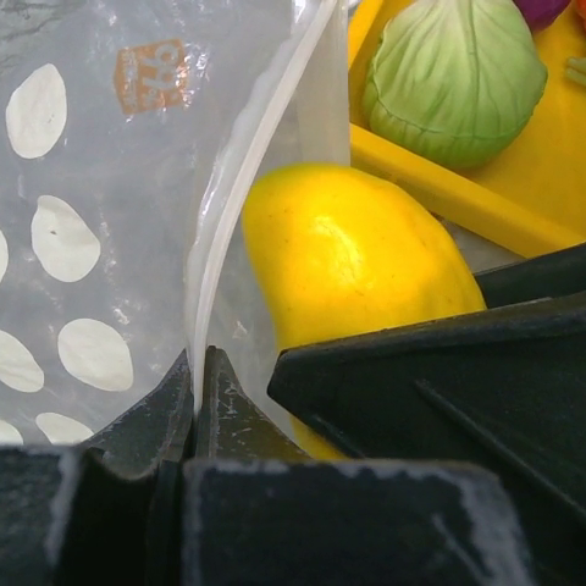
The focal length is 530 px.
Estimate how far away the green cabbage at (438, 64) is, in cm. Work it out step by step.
True span ≈ 9.1 cm
Edges: (381, 38), (532, 108)
Span in pixels = √((532 − 381)² + (108 − 38)²) = 166 px
Distance = focal length × true span ÷ span in pixels = 530 × 9.1 ÷ 166 = 29.1 cm
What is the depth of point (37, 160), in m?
0.175
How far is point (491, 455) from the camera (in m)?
0.100
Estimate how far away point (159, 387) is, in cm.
10.9
